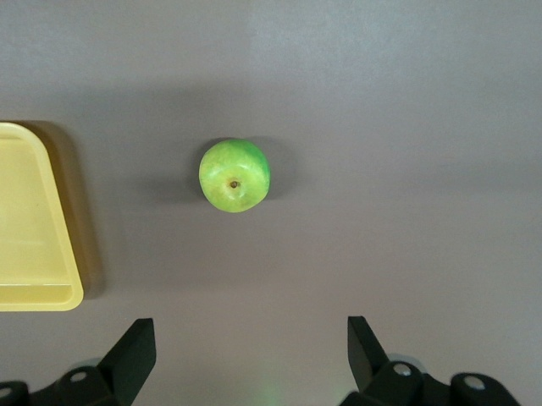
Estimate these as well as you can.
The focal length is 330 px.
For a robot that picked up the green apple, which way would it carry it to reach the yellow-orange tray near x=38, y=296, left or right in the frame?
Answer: left
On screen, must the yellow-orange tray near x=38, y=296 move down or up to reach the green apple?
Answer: up
